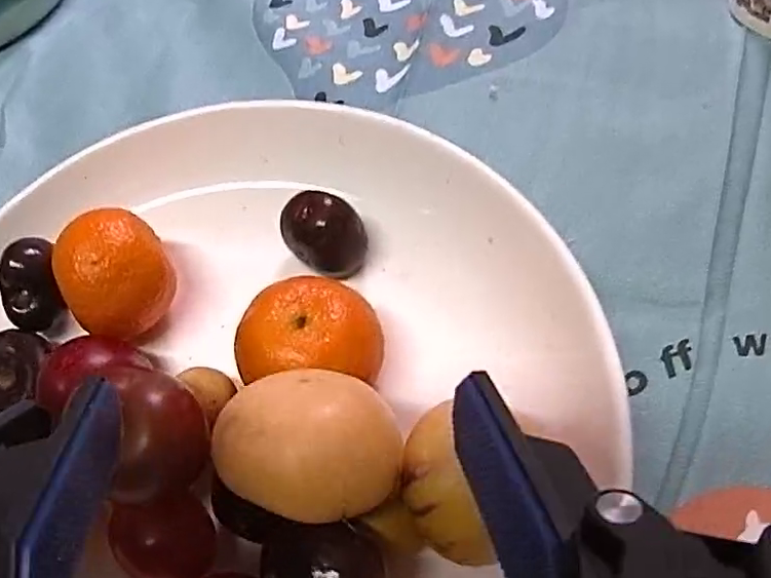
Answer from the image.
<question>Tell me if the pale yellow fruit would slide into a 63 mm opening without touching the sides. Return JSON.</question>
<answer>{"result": true}</answer>
